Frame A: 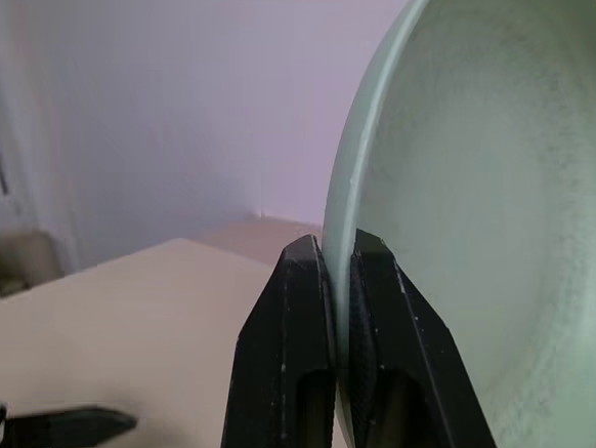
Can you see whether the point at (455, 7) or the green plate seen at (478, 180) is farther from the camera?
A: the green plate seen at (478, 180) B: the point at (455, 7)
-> A
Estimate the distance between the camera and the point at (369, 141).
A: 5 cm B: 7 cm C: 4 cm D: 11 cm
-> B
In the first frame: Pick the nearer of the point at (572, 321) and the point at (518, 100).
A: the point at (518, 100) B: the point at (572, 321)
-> A
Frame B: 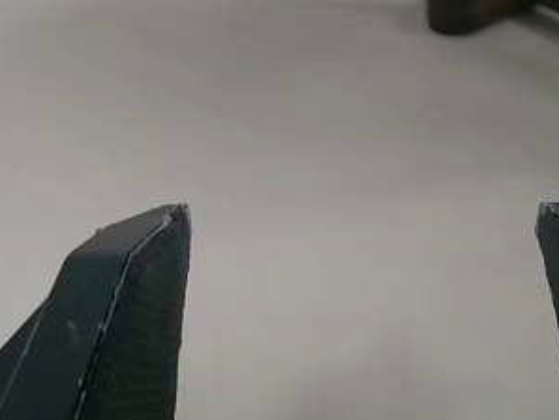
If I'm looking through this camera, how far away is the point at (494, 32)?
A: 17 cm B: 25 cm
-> B
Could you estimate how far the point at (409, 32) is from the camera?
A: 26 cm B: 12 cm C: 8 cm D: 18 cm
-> A
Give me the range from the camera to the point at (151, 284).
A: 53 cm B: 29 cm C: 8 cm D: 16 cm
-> C
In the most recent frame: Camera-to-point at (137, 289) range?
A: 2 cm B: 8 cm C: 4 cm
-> B
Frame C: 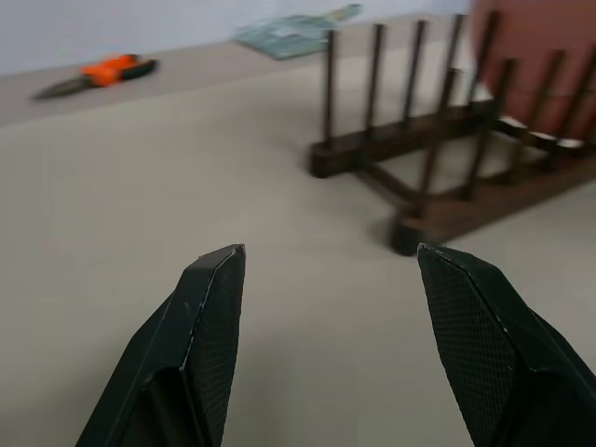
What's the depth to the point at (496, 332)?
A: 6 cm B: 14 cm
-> A
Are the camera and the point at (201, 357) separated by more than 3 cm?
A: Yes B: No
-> A
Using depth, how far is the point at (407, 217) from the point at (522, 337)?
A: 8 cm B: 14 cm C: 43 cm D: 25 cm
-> B
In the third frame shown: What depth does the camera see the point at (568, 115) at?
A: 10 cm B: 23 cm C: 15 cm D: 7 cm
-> B
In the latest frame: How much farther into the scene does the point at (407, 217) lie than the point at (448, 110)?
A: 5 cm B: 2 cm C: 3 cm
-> C
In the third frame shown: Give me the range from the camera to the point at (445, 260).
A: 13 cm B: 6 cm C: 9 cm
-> C
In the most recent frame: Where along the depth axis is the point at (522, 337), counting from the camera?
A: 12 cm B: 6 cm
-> B
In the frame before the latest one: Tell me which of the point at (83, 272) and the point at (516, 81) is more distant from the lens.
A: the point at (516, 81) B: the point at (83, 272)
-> A
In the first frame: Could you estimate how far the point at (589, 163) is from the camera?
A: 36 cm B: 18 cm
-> B
